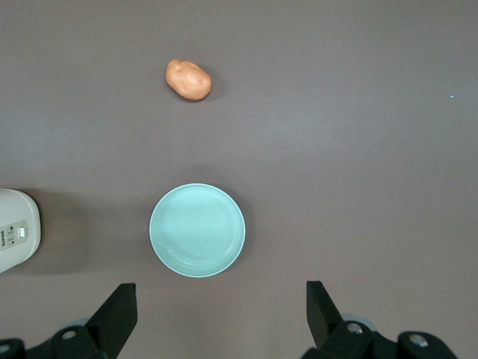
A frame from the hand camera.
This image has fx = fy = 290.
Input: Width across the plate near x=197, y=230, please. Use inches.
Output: I'd estimate 7.8 inches.
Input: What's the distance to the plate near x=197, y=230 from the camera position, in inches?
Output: 24.2 inches from the camera.
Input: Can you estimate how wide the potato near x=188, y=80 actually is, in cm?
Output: Best guess: 9.2 centimeters.
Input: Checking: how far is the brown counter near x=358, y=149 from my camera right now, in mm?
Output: 608 millimeters, roughly.
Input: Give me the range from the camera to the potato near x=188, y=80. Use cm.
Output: About 54.6 centimeters.
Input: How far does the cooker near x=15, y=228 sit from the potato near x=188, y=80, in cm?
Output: 42.9 centimeters
